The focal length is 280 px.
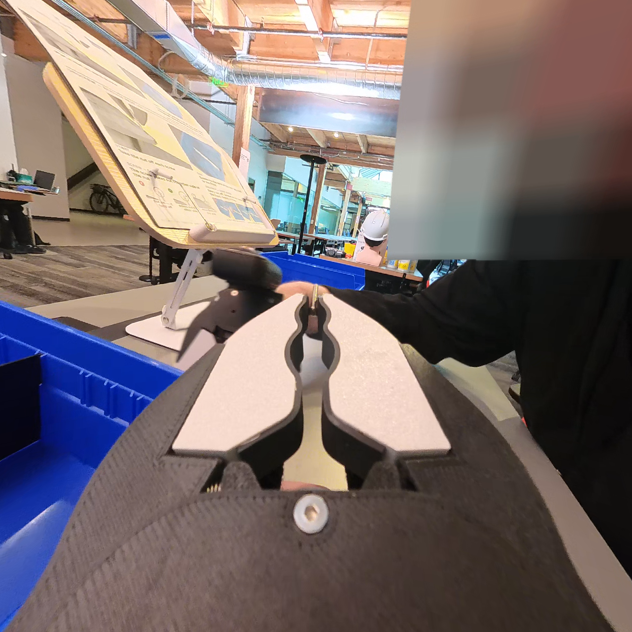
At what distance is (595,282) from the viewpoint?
296 millimetres

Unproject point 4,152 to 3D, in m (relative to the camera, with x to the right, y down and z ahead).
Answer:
(-3.699, -1.936, 3.293)

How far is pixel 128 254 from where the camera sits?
4.44 metres

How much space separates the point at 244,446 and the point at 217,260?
0.589ft

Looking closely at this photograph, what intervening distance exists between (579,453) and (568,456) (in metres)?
0.01

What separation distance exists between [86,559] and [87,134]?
0.39 metres

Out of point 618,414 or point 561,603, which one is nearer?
point 561,603

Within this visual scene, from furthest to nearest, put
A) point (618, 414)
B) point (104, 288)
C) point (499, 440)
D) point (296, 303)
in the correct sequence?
point (104, 288) > point (618, 414) > point (296, 303) > point (499, 440)

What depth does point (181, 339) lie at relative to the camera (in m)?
0.43

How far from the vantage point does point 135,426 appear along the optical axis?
0.220ft

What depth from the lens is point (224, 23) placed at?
351.9cm

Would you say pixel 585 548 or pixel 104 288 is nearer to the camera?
pixel 585 548

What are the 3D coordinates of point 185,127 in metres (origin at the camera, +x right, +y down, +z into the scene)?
(-0.225, -0.322, 0.479)

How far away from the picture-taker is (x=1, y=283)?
7.978 feet

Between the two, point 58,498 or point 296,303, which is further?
point 58,498

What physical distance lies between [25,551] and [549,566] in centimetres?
24.8

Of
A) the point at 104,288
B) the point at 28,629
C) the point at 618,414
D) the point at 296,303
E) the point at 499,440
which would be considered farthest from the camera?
the point at 104,288

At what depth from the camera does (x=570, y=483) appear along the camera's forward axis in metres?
0.30

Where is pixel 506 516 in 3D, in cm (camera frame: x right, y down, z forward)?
(3.5, 3.8, 5.2)

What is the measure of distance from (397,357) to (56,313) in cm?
56.2

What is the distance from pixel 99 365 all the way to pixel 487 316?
46.3 centimetres

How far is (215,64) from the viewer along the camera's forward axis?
375.5 centimetres

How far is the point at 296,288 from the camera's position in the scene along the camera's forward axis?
361 millimetres
